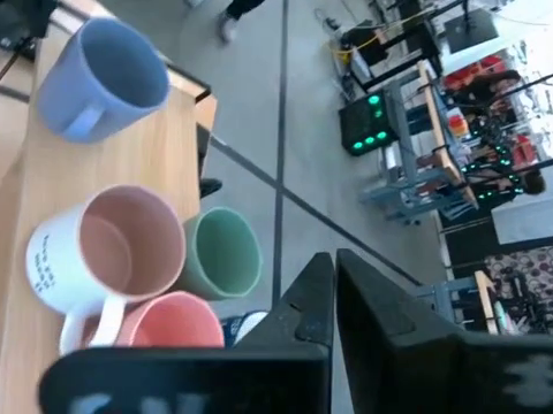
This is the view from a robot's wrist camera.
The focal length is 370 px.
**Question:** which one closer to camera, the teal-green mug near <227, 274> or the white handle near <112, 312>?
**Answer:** the white handle

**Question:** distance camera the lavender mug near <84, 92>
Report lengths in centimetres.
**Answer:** 31 centimetres

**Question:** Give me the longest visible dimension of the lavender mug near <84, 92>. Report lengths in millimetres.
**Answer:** 124 millimetres

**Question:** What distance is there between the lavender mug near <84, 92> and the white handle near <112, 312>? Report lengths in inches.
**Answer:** 7 inches

